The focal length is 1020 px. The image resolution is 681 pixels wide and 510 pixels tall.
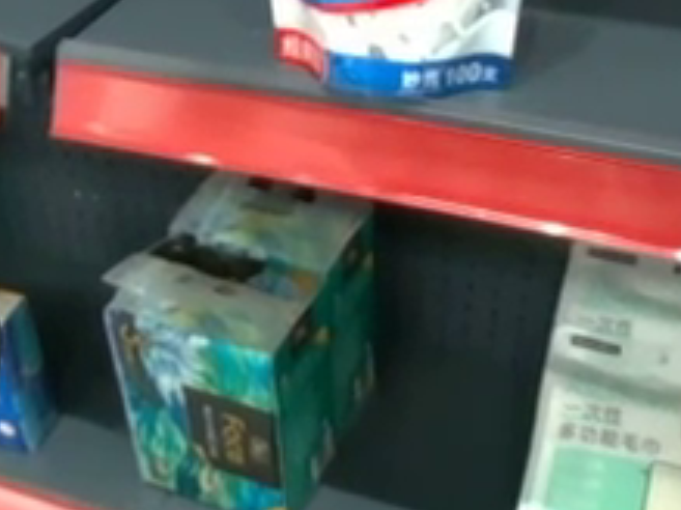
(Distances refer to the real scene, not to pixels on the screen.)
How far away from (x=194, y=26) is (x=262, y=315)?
19.8cm

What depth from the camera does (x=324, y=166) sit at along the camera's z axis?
0.50 m

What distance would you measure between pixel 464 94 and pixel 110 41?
181 mm

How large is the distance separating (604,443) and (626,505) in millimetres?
46

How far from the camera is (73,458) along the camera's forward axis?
0.79 metres

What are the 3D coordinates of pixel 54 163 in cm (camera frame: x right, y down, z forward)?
(-25.0, -7.7, 89.7)

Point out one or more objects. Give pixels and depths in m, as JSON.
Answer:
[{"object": "green box", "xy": [234, 334], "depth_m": 0.653}, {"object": "white pack", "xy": [651, 433], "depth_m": 0.712}]

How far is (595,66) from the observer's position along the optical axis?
525 millimetres

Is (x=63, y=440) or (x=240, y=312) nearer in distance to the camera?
(x=240, y=312)

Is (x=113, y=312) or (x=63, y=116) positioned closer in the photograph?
(x=63, y=116)

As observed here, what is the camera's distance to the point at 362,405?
836 millimetres

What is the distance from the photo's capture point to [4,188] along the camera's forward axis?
0.93 metres

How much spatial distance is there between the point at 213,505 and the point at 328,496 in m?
0.09

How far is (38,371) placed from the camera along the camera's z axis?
2.570ft

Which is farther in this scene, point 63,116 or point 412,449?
point 412,449

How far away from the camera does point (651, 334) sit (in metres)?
0.75

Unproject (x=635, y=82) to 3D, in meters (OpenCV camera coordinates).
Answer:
(0.142, -0.082, 0.512)

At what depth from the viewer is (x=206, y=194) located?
759mm
